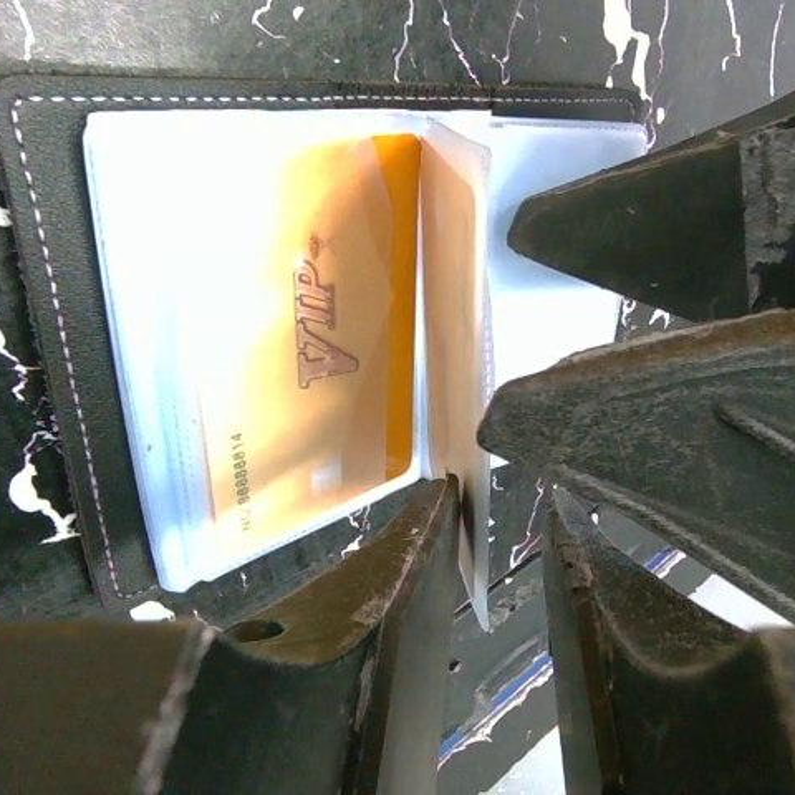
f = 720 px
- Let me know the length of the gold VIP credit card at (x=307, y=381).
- 0.086m
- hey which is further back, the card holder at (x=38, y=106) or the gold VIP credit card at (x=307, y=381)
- The gold VIP credit card
